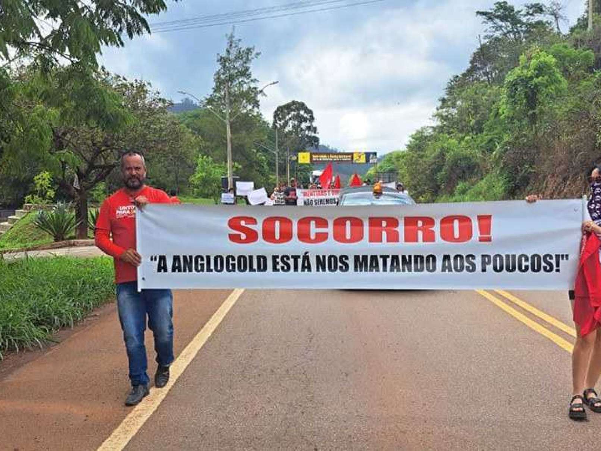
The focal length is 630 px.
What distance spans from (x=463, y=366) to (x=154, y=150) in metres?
22.2

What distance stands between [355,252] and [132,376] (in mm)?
1959

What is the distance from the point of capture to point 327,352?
19.6 feet

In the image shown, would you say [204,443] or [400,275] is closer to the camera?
[204,443]

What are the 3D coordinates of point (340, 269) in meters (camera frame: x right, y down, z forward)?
(0.33, 0.36, 5.14)

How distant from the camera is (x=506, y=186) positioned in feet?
97.7

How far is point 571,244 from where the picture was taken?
4.63 meters

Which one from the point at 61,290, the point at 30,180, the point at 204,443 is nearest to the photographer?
the point at 204,443

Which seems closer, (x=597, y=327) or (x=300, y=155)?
(x=597, y=327)

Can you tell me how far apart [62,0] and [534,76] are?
967 inches

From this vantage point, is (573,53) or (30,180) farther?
(30,180)

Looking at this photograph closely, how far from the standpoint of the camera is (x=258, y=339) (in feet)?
21.6

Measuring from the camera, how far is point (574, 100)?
79.9 ft

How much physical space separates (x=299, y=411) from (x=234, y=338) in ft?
7.78

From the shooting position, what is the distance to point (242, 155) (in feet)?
252

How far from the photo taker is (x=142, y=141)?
1001 inches

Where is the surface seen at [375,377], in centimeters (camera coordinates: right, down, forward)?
(61, 124, 516)

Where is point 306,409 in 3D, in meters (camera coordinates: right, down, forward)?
(0.04, 1.29, 4.43)

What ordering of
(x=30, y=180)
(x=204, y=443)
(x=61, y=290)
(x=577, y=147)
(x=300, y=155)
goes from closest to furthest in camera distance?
(x=204, y=443)
(x=61, y=290)
(x=577, y=147)
(x=30, y=180)
(x=300, y=155)

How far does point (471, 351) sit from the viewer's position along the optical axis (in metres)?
5.87

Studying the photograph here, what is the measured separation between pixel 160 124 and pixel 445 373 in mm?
22519

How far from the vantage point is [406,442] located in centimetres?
384

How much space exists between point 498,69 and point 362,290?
149 ft
